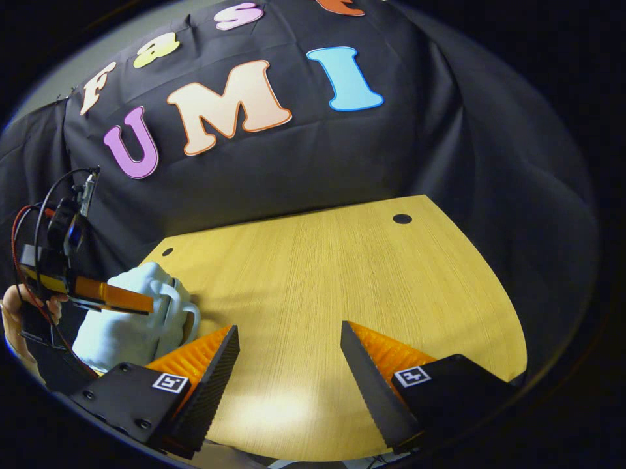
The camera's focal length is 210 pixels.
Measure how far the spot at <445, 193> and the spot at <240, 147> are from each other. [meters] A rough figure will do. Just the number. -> 0.76
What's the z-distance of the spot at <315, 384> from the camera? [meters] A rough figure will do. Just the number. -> 0.24
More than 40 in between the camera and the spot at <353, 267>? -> no
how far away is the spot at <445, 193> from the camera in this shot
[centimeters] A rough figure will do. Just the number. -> 69
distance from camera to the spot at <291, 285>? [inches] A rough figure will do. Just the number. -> 18
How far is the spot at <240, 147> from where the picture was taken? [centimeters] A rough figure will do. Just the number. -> 58
